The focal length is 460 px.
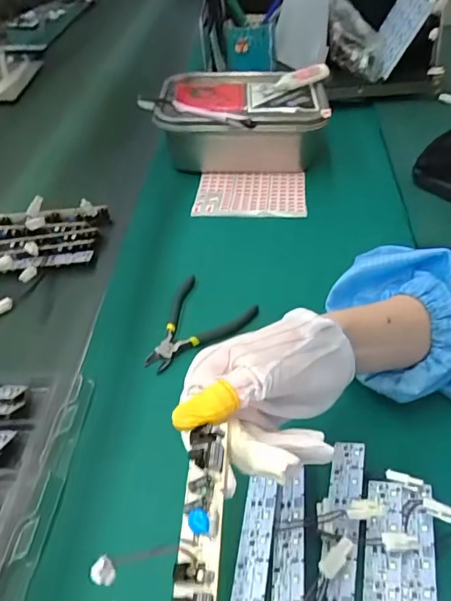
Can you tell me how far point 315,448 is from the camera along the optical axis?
25.1 cm

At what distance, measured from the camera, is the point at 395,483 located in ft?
1.118

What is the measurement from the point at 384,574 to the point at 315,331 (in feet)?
0.560

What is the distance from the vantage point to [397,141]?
0.717 meters

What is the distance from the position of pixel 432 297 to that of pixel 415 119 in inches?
19.13

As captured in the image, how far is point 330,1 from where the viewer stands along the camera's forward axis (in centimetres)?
70.7

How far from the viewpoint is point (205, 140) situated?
0.632 meters

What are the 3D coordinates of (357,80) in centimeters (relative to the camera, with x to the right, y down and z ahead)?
(23.0, -38.1, 78.5)

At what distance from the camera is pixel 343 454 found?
36.5 centimetres

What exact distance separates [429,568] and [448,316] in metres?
0.181

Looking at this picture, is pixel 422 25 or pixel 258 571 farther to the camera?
pixel 422 25

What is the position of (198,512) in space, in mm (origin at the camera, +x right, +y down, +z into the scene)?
(-12, 99, 218)

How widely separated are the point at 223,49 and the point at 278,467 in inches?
30.67

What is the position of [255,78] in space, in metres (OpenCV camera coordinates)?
(0.046, -0.336, 0.691)

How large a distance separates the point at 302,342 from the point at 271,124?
41.6 centimetres

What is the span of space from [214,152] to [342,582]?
53.3 cm

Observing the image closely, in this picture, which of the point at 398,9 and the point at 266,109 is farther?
the point at 398,9

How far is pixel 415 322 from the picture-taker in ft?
1.184

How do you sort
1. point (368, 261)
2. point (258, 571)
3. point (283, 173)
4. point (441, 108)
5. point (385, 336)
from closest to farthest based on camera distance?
1. point (258, 571)
2. point (385, 336)
3. point (368, 261)
4. point (283, 173)
5. point (441, 108)

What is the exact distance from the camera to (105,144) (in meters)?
0.834

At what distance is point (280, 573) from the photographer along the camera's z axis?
0.315 metres

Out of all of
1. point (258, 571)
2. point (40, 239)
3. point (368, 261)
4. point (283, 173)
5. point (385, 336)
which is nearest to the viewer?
point (258, 571)

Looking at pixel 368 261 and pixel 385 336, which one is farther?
pixel 368 261
